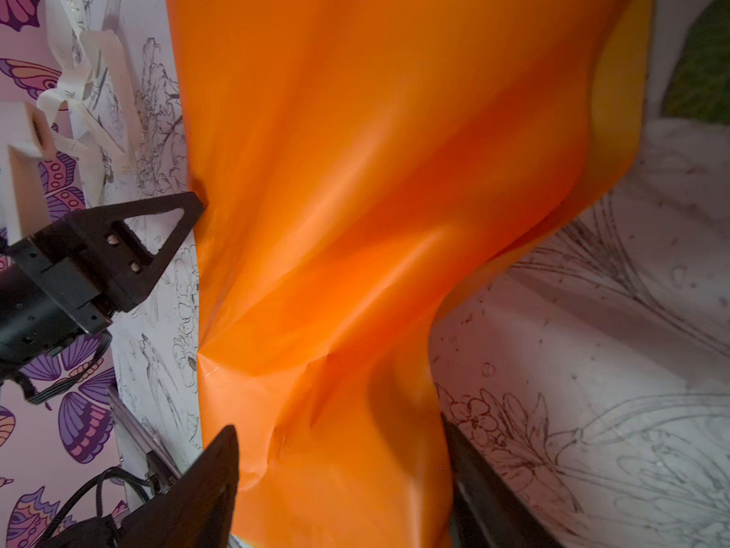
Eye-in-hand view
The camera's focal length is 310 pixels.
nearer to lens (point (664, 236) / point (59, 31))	point (664, 236)
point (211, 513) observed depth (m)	0.07
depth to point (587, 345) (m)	0.12
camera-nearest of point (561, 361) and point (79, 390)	point (561, 361)
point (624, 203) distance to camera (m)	0.11
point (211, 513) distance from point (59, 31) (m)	0.57
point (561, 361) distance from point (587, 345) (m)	0.01
